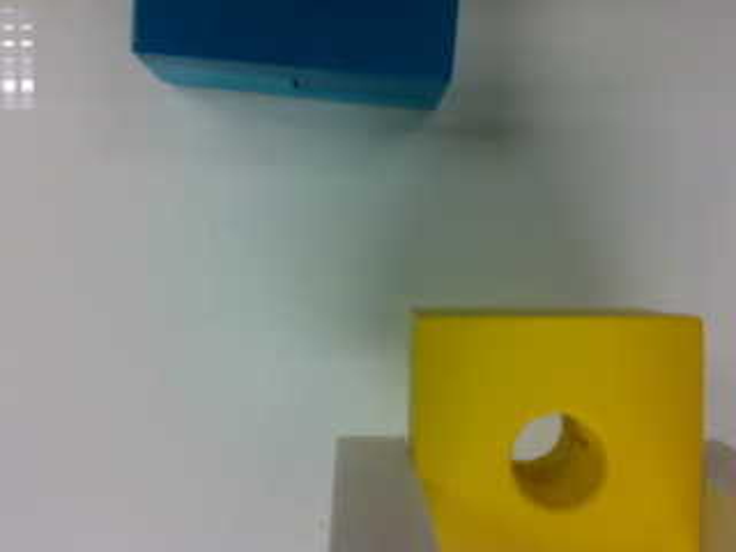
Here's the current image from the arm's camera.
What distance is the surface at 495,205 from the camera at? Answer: Depth: 7.1 inches.
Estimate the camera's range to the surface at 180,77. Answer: Roughly 6.6 inches.
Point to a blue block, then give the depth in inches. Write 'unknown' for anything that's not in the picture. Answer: 295,47, 5.8 inches
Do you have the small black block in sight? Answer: No
